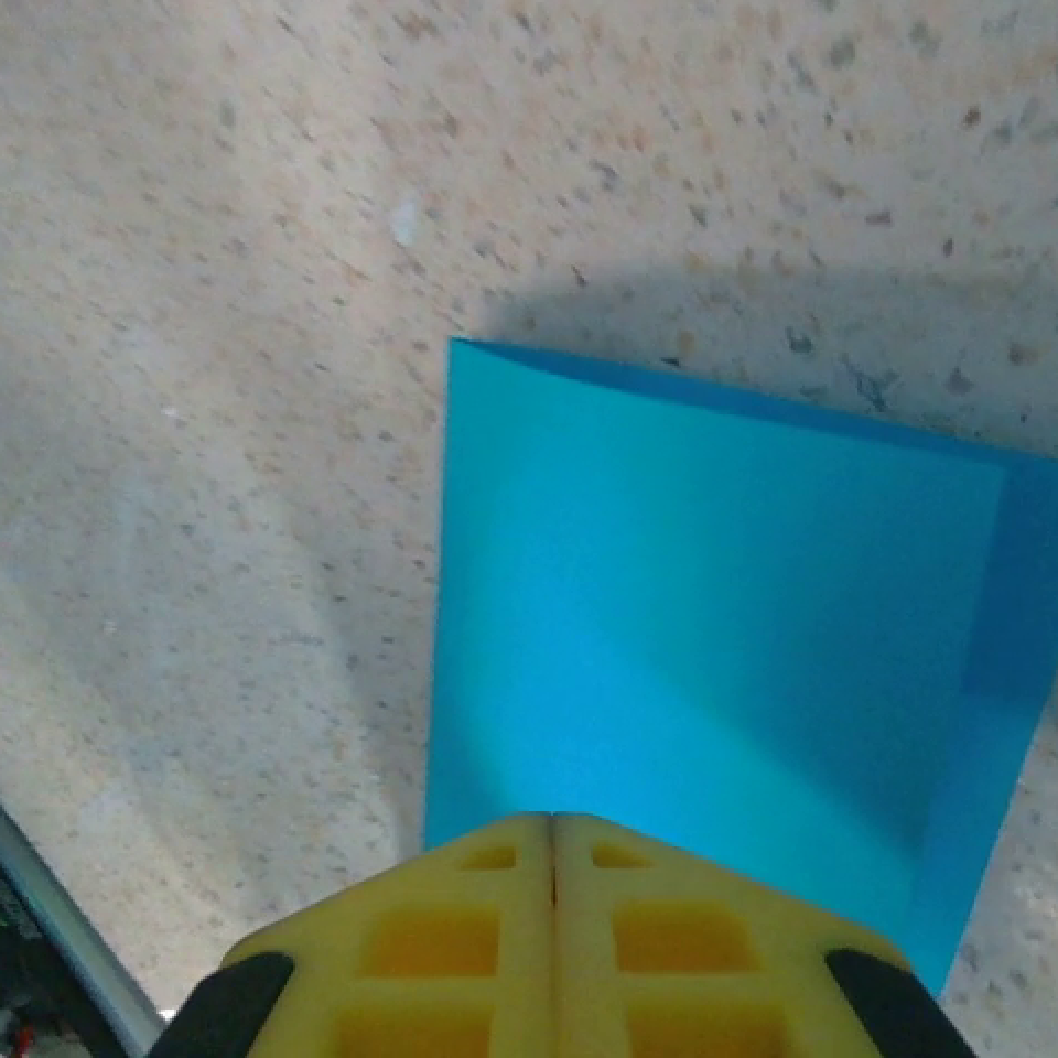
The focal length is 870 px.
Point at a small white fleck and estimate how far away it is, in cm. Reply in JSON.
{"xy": [404, 219], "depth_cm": 16.1}
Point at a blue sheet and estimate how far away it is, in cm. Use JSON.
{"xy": [752, 629], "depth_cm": 11.2}
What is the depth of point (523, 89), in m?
0.138
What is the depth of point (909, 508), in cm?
9.6
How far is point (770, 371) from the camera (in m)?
0.120
